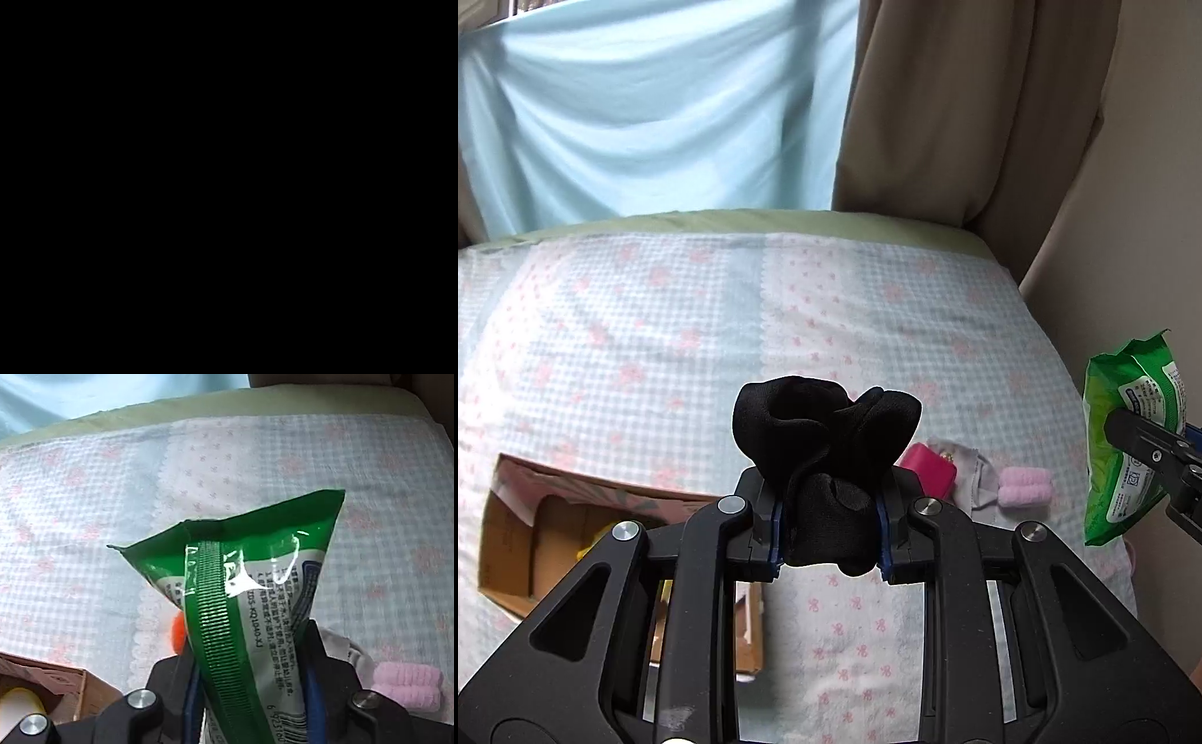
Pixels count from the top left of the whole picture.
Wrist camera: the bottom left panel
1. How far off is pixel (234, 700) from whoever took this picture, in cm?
about 10 cm
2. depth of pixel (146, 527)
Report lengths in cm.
about 56 cm
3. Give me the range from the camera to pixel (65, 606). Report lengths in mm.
about 509 mm
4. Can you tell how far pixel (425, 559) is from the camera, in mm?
about 439 mm
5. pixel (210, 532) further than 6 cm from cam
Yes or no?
yes
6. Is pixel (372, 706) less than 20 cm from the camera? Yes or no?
yes
